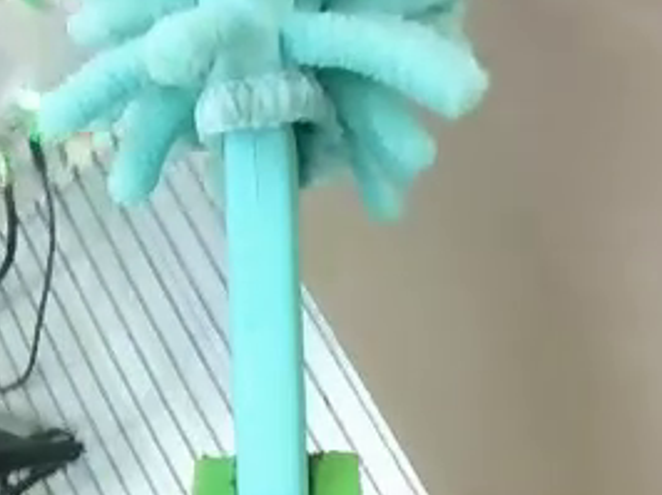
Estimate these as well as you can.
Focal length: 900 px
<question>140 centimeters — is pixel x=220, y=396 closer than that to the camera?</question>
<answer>yes</answer>
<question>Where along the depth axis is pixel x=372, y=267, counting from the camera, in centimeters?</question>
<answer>69.2 centimeters</answer>
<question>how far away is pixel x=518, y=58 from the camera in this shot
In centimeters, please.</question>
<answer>67.1 centimeters</answer>
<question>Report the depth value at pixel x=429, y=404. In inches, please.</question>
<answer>26.2 inches</answer>
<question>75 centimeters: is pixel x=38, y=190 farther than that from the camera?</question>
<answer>yes</answer>
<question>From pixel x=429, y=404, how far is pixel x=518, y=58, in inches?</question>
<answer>10.6 inches</answer>
